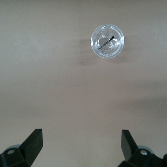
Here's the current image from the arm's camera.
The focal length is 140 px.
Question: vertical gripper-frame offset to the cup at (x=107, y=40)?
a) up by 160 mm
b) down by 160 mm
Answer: a) up by 160 mm

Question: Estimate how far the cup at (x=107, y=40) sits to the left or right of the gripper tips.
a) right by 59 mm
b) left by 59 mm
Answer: a) right by 59 mm

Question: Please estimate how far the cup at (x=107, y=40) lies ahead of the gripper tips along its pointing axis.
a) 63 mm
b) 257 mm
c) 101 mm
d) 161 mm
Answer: b) 257 mm

